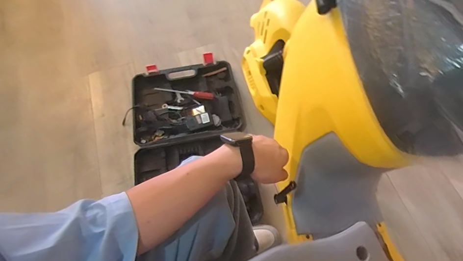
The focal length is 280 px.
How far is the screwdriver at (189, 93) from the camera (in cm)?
114.8
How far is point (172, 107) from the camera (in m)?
1.13
